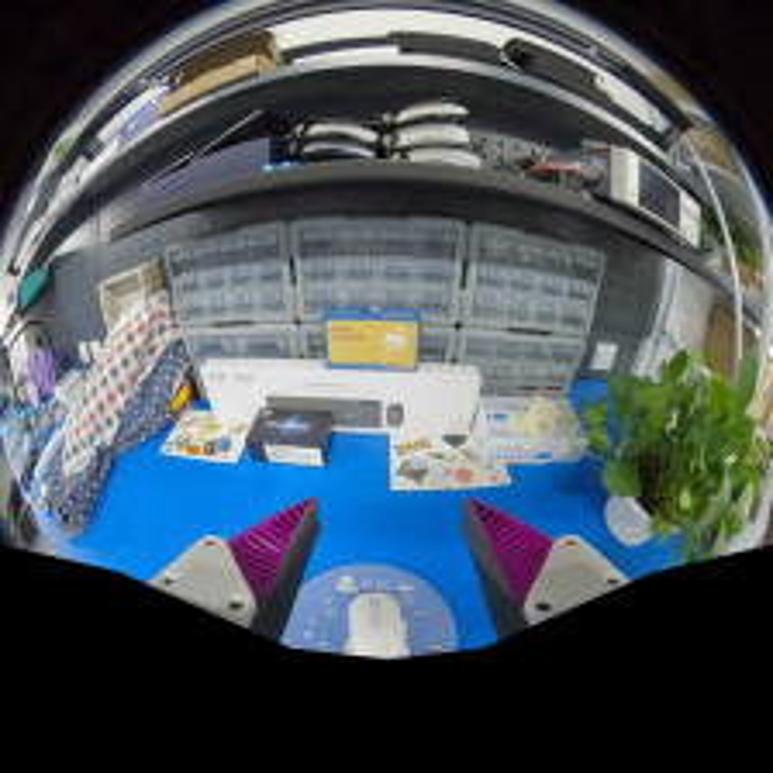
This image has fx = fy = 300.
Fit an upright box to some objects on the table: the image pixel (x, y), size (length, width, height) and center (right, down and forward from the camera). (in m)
small black box: [295, 436]; [0.148, 0.089, 0.056]; [-0.168, 0.097, 0.518] m

